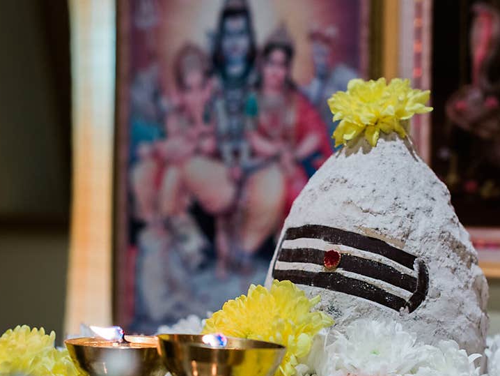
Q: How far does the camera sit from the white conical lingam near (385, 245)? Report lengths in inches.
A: 19.7 inches
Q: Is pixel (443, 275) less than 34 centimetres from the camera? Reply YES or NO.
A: NO
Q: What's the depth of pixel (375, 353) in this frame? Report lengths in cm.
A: 46.7 centimetres
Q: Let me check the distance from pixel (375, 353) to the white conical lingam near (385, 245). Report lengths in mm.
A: 61 millimetres
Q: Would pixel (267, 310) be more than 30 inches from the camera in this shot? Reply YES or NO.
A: NO
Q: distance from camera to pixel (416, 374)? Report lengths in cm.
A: 45.5 centimetres
